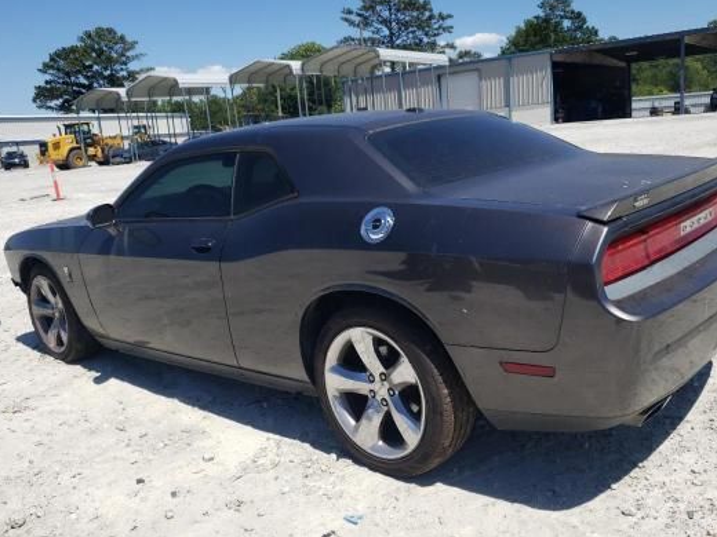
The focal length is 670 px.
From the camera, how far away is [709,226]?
9.19ft

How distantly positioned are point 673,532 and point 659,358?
0.63 meters

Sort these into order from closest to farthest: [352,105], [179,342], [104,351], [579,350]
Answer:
[579,350]
[179,342]
[104,351]
[352,105]

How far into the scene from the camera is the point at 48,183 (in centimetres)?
2570

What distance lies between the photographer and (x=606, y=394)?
224 cm

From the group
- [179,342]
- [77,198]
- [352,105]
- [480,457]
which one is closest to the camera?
[480,457]

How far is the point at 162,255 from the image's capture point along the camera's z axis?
3.65 metres

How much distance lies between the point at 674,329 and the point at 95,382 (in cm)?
361

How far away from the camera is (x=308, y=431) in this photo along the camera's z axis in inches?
135

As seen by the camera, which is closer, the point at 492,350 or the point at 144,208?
the point at 492,350

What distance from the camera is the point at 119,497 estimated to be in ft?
9.99

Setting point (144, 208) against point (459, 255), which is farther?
point (144, 208)

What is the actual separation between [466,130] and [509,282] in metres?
1.39

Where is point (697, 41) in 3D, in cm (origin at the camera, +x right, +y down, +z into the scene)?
(1800, -1206, 3563)

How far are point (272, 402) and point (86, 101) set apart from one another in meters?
38.3

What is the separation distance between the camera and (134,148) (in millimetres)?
36980

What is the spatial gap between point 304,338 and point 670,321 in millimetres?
1537

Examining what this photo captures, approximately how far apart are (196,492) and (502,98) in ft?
121

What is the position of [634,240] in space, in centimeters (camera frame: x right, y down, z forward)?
(96, -10, 232)

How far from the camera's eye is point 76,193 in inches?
759

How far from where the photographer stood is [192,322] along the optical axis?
357cm

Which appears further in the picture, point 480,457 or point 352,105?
point 352,105

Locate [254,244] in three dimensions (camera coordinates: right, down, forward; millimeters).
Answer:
(-486, -113, 3143)
